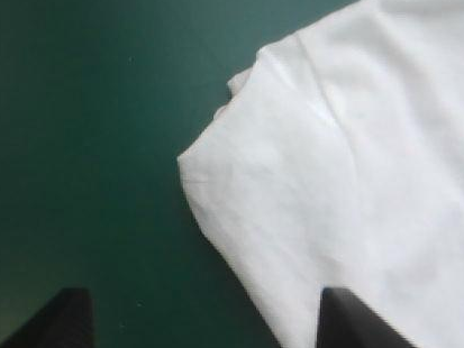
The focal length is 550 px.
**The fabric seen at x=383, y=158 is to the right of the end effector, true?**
yes

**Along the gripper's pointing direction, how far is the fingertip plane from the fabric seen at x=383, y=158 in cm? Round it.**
16

